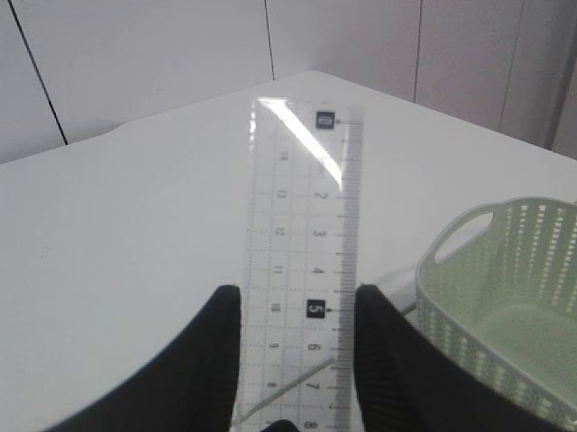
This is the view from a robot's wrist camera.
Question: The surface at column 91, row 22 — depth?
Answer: 0.677 metres.

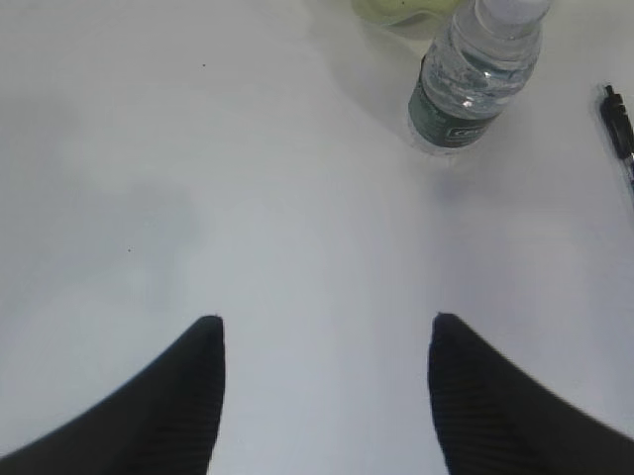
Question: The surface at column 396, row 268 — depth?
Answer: 0.368 metres.

